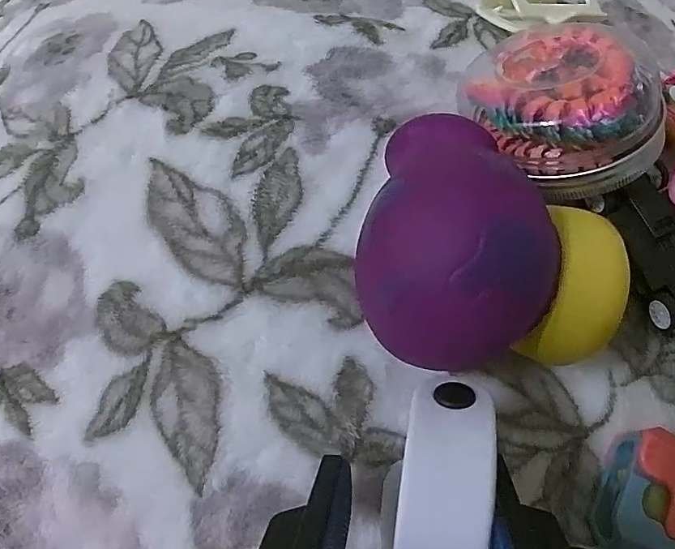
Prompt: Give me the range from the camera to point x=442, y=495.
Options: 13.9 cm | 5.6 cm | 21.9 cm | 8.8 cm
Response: 8.8 cm

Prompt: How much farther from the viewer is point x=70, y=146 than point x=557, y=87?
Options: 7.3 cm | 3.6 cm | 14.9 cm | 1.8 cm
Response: 3.6 cm

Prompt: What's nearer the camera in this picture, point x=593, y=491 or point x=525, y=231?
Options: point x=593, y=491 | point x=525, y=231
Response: point x=525, y=231

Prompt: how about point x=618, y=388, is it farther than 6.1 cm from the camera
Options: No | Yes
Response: Yes

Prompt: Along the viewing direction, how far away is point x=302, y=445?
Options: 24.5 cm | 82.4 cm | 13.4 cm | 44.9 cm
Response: 13.4 cm

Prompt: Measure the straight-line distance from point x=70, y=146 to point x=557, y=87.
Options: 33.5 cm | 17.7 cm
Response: 17.7 cm

